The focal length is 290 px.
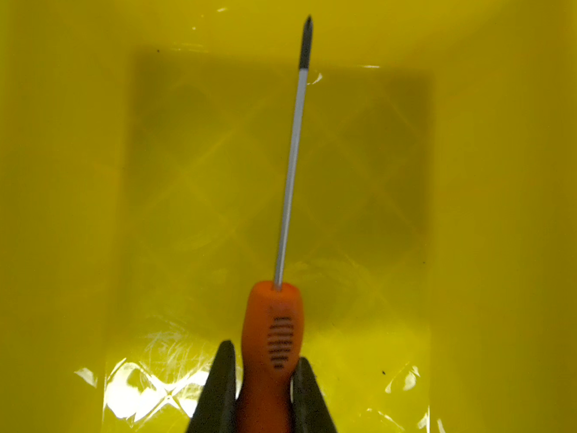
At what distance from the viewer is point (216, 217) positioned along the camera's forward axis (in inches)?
5.22

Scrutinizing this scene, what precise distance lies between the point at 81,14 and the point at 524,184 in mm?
152

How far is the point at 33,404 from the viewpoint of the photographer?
0.086 m

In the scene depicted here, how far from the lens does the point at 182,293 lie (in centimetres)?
13.2

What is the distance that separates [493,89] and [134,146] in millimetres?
145

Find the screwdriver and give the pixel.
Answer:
(286,194)

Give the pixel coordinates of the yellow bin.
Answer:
[14, 168]

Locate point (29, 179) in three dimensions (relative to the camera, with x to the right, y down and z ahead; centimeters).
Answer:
(-7.0, -0.9, 7.6)

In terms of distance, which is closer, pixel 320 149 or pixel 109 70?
pixel 109 70

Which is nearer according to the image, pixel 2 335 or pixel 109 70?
pixel 2 335

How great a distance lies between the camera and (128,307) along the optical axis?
129mm

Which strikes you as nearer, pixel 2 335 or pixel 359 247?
pixel 2 335

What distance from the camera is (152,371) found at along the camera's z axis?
0.133 metres

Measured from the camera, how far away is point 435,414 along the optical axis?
0.143m

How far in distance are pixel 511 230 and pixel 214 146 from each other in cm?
11.9

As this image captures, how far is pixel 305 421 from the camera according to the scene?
0.225 feet

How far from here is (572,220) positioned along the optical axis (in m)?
0.083

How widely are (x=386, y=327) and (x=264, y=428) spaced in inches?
3.48

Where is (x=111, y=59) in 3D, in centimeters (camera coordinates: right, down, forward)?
(-6.9, -5.7, 10.9)
